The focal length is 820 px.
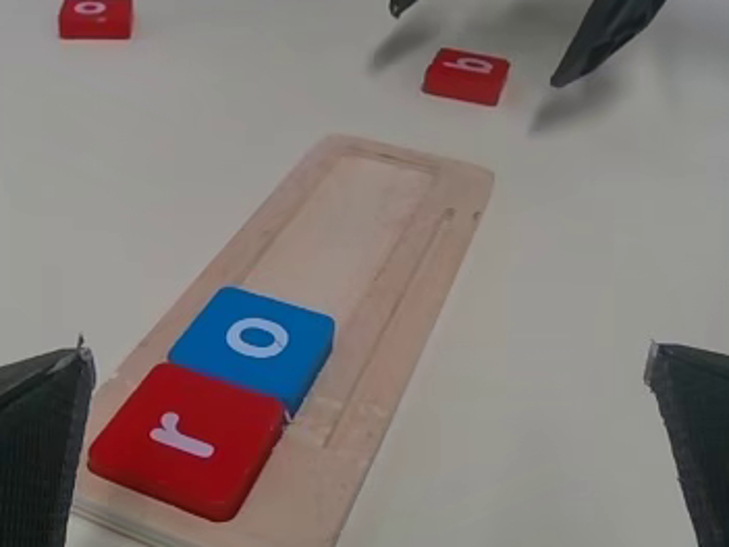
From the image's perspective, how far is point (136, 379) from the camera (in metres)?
0.183

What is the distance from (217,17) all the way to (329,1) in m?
0.062

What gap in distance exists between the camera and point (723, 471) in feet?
0.291

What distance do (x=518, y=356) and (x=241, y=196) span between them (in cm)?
10.2

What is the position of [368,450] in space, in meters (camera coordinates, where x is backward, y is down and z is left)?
(-0.174, 0.037, -0.001)

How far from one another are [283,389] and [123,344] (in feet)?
0.155

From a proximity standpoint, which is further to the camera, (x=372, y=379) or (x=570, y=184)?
(x=570, y=184)

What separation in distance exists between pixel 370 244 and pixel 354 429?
0.075 metres

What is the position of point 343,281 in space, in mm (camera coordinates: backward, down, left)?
(-224, 2, 6)

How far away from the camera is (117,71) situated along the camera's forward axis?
0.324 meters

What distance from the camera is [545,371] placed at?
0.680 ft

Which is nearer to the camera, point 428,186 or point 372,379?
point 372,379

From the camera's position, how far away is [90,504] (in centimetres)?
15.4

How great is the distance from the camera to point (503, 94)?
1.117 ft

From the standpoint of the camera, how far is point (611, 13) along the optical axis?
30.8 centimetres

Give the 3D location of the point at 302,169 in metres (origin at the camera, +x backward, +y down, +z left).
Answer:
(-0.274, -0.034, 0.021)

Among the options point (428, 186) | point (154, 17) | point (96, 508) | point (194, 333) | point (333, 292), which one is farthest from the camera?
point (154, 17)

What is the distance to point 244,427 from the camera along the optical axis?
16.7 centimetres

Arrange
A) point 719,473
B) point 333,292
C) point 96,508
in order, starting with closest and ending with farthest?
point 719,473
point 96,508
point 333,292

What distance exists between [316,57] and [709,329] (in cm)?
20.0

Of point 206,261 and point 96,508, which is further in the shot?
point 206,261

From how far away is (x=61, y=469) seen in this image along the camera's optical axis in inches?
3.54
